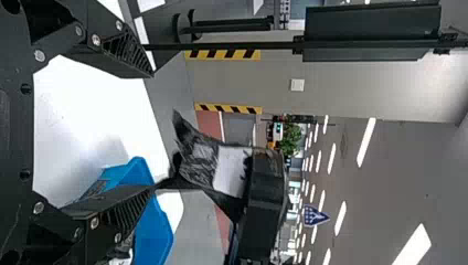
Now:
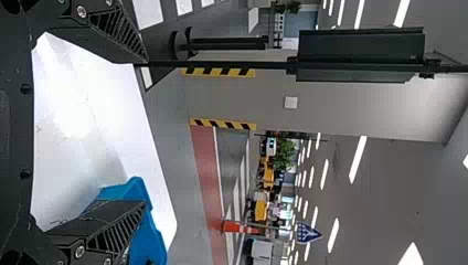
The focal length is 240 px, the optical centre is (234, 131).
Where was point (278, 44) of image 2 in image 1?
[284, 26]
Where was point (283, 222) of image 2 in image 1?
[290, 206]
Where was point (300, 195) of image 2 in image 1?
[307, 180]
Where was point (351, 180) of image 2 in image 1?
[359, 163]
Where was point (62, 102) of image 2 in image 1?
[57, 79]
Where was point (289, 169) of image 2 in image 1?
[296, 154]
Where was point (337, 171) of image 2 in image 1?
[344, 155]
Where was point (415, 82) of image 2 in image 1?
[428, 59]
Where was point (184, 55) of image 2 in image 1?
[188, 38]
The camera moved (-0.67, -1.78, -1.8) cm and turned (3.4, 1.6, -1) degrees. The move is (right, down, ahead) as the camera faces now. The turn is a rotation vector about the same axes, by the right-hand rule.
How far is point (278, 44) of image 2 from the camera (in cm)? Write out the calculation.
Match in image 1: (284, 26)
Lens distortion: small
Corrected for the turn = (284, 26) rotated by (-3.4, -1.6, 1) degrees = (278, 44)
Disparity in x = 278 − 278 = 0 px, too small to triangulate
Depth ≈ 1145.7 cm
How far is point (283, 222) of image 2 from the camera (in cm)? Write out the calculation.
Match in image 1: (290, 206)
Lens distortion: small
Corrected for the turn = (290, 206) rotated by (-3.4, -1.6, 1) degrees = (283, 222)
Disparity in x = 283 − 283 = 0 px, too small to triangulate
Depth ≈ 860.6 cm
